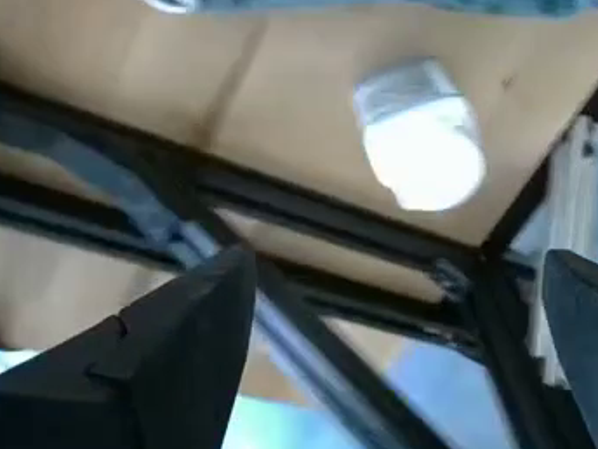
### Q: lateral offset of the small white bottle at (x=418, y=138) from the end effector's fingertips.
Right by 0.6in

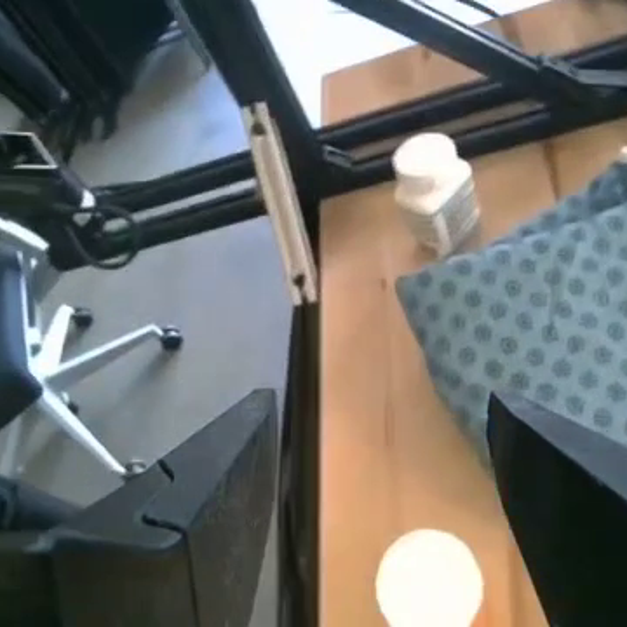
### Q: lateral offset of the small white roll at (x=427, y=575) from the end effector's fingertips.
Right by 1.1in

